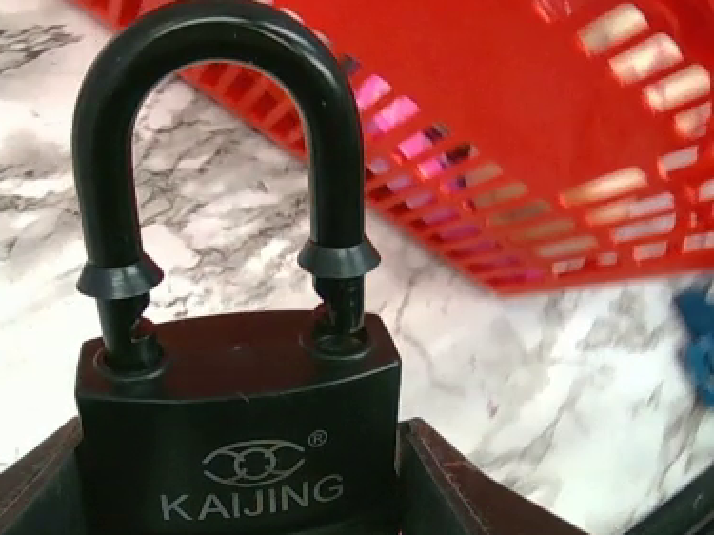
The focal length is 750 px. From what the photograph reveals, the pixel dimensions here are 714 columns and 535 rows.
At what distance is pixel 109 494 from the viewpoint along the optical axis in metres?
0.117

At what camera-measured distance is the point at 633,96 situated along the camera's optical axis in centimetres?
25.5

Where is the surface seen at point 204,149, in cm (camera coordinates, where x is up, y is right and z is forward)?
(6.1, -8.0, 39.0)

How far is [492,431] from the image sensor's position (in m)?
0.434

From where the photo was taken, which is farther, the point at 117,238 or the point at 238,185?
the point at 238,185

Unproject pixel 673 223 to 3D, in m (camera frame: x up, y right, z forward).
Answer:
(0.017, 0.127, 0.316)

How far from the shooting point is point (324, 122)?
4.20 inches

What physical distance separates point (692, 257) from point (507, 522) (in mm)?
264

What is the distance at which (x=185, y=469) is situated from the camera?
0.374ft

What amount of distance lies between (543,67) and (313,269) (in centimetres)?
17.4

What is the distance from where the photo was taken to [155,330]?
11.8 cm

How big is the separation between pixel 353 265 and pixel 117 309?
36mm

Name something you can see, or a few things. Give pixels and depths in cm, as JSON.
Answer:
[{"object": "black padlock", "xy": [238, 446], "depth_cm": 11.3}]

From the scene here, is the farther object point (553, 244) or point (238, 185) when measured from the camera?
point (238, 185)

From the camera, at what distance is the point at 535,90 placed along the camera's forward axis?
0.272m

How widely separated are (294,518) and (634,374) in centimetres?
42.5

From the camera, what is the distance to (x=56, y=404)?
32.2 centimetres

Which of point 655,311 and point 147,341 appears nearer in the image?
point 147,341
